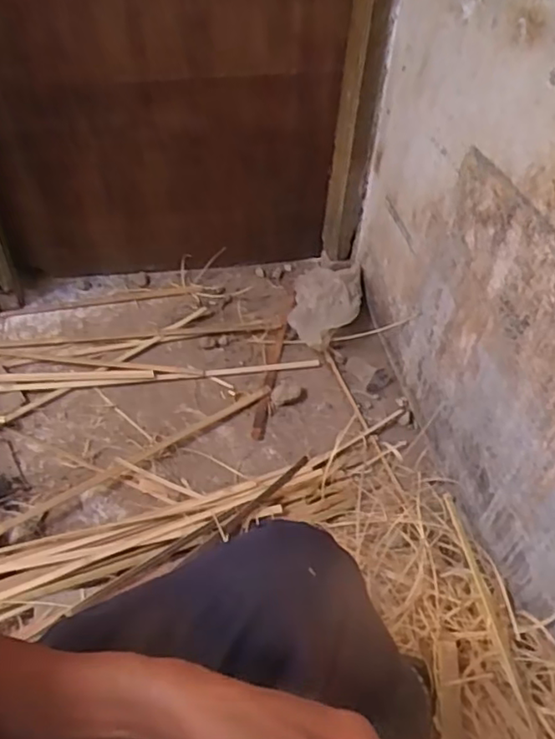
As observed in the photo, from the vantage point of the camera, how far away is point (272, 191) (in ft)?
4.976

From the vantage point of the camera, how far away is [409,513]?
3.580ft

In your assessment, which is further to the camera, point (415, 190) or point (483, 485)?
point (415, 190)

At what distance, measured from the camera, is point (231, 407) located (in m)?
1.309

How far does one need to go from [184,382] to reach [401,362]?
48.7 centimetres

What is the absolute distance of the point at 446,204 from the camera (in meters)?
1.106

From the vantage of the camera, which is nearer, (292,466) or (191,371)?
(292,466)

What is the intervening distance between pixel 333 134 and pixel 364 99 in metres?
0.142

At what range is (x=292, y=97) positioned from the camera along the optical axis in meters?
1.366

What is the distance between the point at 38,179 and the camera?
132.9 centimetres

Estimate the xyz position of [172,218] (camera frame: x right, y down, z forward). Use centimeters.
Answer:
(-26.0, -37.4, 149.9)

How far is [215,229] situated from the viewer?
1.541m

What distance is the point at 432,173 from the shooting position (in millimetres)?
1138

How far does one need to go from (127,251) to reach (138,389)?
0.396 meters

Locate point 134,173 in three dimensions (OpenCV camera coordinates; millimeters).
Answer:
(-332, -454, 1400)

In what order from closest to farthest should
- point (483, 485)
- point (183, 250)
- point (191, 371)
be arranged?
point (483, 485) → point (191, 371) → point (183, 250)

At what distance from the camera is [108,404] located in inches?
51.04

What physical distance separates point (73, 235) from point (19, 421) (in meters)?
0.475

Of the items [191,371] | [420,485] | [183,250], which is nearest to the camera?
[420,485]

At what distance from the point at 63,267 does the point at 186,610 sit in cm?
119.8

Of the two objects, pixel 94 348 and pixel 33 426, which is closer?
pixel 33 426

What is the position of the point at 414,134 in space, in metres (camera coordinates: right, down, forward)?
(0.281, -0.483, 1.252)

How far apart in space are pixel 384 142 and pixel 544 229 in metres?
0.593
